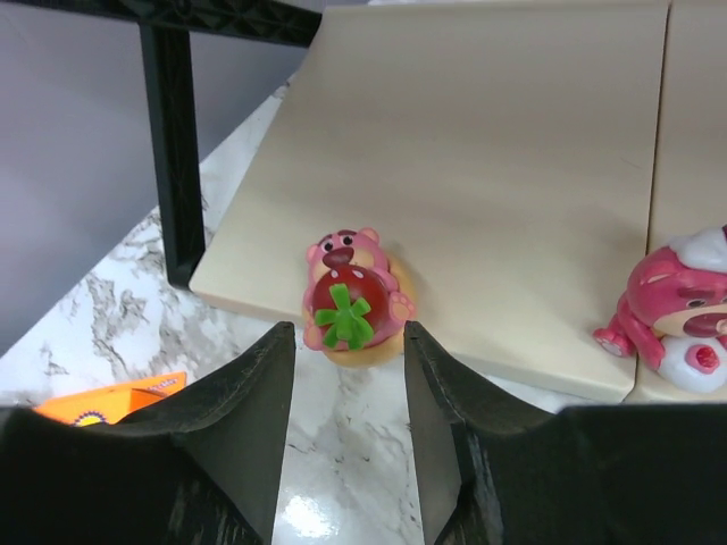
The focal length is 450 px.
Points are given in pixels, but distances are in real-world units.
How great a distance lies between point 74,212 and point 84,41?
0.381 feet

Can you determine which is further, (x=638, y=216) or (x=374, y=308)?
(x=638, y=216)

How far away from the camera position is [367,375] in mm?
237

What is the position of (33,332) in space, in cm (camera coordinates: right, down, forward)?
(-23.8, 4.1, 31.5)

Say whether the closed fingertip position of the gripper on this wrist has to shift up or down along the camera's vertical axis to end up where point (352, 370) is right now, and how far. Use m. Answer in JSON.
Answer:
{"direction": "down", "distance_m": 0.032}

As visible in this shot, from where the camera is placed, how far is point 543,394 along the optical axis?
0.21 meters

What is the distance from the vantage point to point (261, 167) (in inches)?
11.26

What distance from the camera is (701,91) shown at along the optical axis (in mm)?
229

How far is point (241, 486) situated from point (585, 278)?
0.577 ft

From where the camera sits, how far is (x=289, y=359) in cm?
13.2

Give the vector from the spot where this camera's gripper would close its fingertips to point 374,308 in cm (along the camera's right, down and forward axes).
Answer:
(0.9, -0.7, 2.2)

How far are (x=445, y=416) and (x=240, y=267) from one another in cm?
20.2

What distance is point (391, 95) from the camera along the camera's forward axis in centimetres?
28.6

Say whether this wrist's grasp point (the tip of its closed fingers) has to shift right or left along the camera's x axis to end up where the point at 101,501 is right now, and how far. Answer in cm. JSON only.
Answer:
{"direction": "left", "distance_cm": 2.2}

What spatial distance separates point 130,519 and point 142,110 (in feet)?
1.10

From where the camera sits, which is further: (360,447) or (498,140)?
(498,140)

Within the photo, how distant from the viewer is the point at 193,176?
0.27 m

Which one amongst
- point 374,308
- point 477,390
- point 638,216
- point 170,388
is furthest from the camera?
point 170,388

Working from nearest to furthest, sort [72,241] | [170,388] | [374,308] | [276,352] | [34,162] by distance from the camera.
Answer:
1. [276,352]
2. [374,308]
3. [170,388]
4. [34,162]
5. [72,241]

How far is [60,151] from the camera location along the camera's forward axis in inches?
11.75

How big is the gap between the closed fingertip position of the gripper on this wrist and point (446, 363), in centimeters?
5.2

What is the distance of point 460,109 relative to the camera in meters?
0.27

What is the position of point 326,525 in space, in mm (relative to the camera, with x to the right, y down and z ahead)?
(-19, 119, 210)

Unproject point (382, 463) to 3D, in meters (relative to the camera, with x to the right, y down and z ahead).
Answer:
(0.008, 0.092, 0.215)

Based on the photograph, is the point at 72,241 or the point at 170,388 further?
the point at 72,241

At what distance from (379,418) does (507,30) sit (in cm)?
25.2

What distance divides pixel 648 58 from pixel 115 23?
12.76 inches
